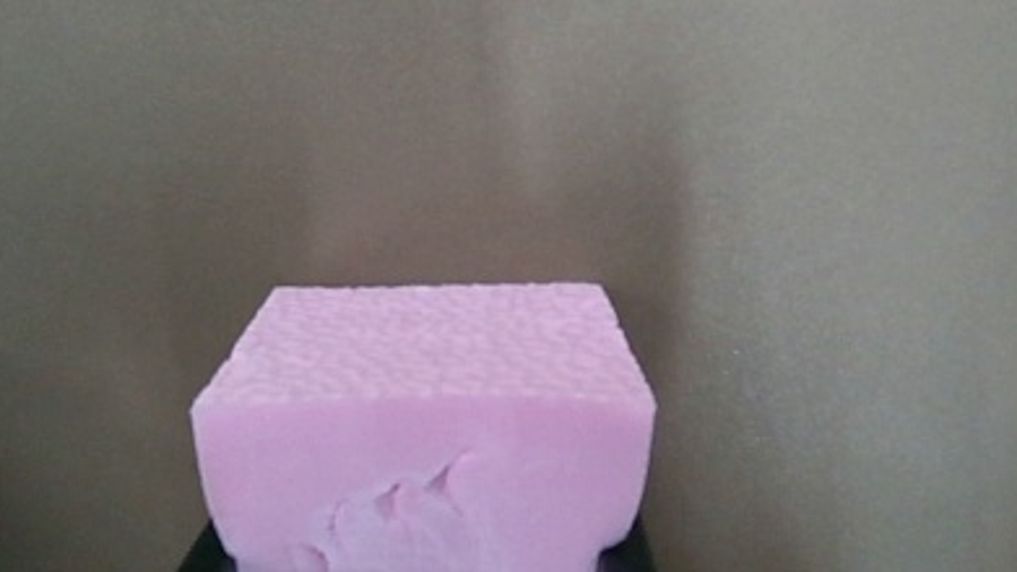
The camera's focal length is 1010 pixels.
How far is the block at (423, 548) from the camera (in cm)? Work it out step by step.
Real span ≈ 5.1 cm
Endpoints: (230, 553), (609, 545)
Apparent span = √((609 - 230)² + (553 - 545)²) = 379 px
Distance = focal length · real span / apparent span = 1010 · 5.1 / 379 = 13.6 cm
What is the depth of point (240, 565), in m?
0.134
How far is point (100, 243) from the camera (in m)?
0.187
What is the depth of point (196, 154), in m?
0.185
